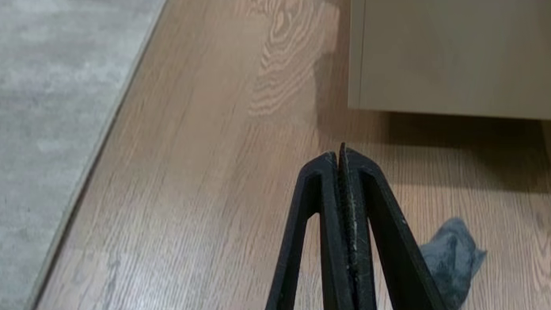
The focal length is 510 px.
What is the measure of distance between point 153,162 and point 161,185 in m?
0.06

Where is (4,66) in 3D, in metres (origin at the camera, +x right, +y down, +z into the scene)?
(-0.606, -0.195, 1.164)

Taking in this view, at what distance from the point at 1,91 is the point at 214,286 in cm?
67.4

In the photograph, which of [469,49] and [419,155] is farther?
[419,155]

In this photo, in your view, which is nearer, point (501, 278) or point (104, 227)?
point (501, 278)

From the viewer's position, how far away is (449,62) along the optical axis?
2.515ft

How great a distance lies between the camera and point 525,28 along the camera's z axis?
703 millimetres

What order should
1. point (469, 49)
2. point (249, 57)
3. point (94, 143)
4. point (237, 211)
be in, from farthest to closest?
1. point (249, 57)
2. point (94, 143)
3. point (237, 211)
4. point (469, 49)

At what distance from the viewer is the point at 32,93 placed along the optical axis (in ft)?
3.63

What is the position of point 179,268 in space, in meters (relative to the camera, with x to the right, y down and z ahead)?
(-0.160, 0.185, 0.832)

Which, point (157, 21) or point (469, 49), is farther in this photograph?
point (157, 21)

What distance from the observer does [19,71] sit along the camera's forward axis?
45.38 inches

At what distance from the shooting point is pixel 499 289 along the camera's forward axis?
76.1 cm

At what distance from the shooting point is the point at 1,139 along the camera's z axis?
103.2cm

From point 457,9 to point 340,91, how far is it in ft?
1.24

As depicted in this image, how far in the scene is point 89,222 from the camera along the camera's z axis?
90.3 centimetres

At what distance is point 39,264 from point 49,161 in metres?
0.22

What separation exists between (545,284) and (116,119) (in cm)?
84.0

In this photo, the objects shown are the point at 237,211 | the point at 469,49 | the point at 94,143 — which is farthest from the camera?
the point at 94,143

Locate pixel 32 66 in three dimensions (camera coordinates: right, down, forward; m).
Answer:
(-0.539, -0.194, 1.157)

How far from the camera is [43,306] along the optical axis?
2.669 ft

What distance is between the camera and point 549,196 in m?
0.86

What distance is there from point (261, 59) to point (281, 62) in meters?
0.04
